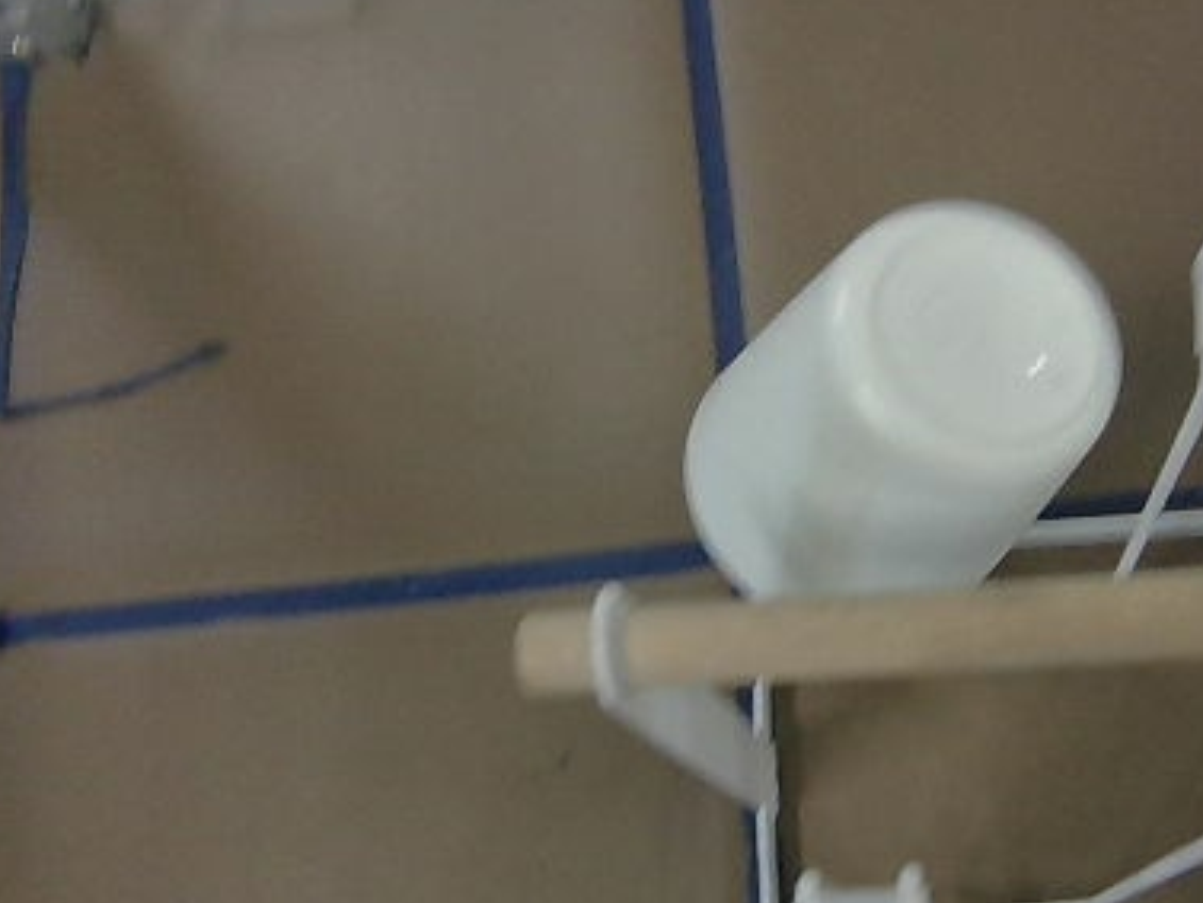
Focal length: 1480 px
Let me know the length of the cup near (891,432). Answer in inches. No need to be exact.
4 inches
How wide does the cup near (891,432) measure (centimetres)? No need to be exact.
6 centimetres
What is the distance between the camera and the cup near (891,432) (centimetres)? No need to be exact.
26 centimetres
